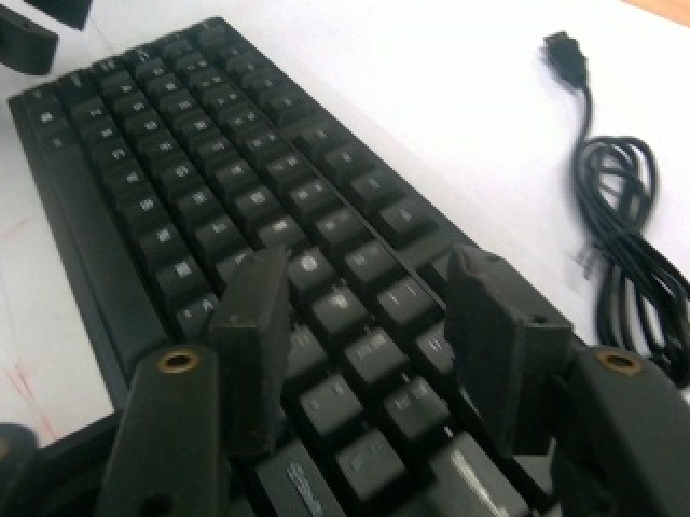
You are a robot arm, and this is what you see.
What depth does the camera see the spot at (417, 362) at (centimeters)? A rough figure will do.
14 centimeters.

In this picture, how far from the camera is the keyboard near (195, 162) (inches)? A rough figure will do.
8 inches.

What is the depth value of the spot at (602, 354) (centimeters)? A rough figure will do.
7 centimeters.

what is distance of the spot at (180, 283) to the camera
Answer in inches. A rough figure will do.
6 inches.

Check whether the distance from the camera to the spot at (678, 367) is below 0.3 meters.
Yep.

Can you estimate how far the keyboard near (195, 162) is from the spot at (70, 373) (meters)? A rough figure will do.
0.10 meters.

